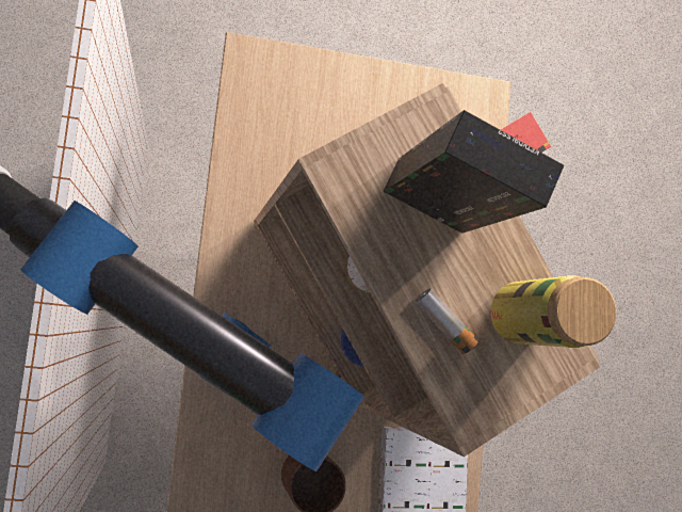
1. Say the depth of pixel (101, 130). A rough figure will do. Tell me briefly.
It's roughly 106 cm from the lens.
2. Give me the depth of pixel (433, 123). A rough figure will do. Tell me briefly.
About 73 cm.
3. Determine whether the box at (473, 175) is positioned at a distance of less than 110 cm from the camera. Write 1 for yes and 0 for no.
1
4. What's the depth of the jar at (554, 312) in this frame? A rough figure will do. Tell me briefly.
Maybe 60 cm.
